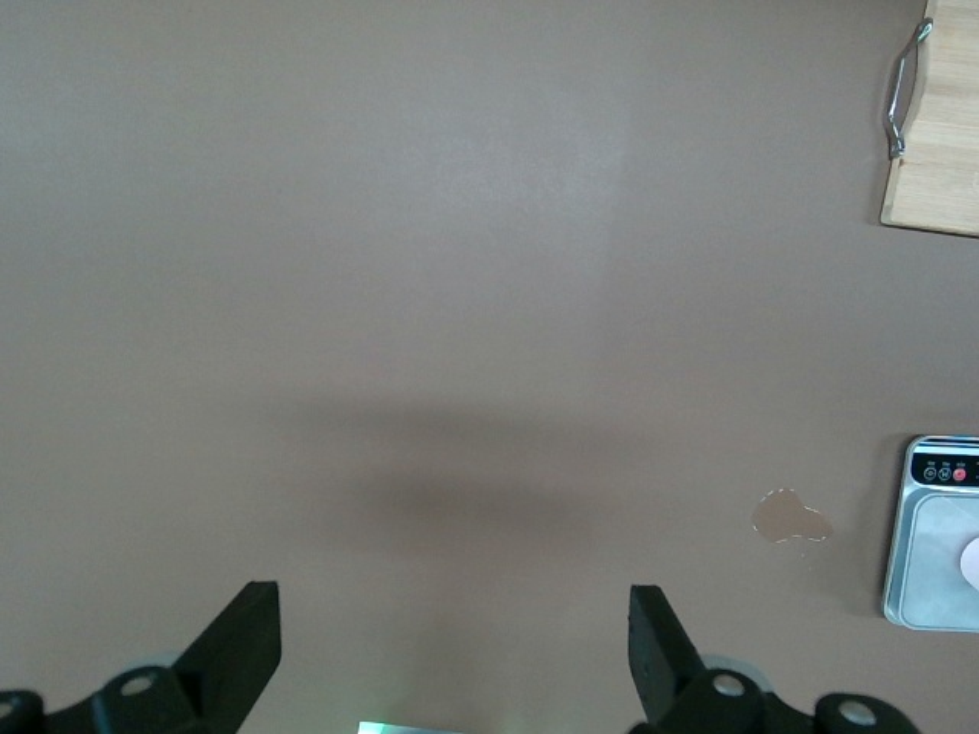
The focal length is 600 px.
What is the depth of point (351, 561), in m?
0.622
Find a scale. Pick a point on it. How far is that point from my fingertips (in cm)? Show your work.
Where the fingertips would meet: pixel (457, 597), depth ≈ 16.4 cm
Scale: pixel (927, 581), depth ≈ 58.3 cm
Ahead = object depth − fingertip depth = 58.3 − 16.4 = 41.9 cm
Right of the fingertips ≈ 44.0 cm
Down from the fingertips ≈ 14.4 cm
Distance = √(ahead² + right² + down²) = √(41.9² + 44.0² + 14.4²) = 62.4 cm
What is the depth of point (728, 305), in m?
0.572
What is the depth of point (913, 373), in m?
0.583
